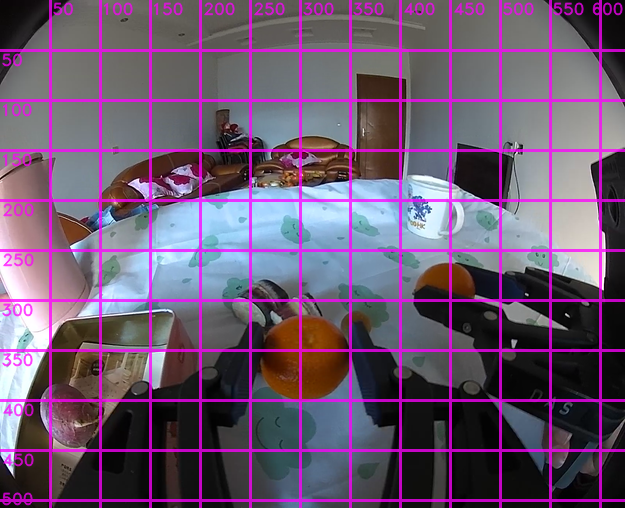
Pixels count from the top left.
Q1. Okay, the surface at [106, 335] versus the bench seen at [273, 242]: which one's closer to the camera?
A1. surface at [106, 335]

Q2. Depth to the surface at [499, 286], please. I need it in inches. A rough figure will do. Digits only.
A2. 5

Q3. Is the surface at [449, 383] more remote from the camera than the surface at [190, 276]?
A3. No.

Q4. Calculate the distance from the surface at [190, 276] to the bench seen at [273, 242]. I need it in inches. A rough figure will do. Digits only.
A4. 5

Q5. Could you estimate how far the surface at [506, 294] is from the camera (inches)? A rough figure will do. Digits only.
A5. 4

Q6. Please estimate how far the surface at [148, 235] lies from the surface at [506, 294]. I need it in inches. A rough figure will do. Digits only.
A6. 17

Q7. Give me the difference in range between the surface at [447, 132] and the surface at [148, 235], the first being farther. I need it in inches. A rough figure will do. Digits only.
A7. 70

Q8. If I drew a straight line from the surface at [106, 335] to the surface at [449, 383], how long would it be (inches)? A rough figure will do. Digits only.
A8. 12

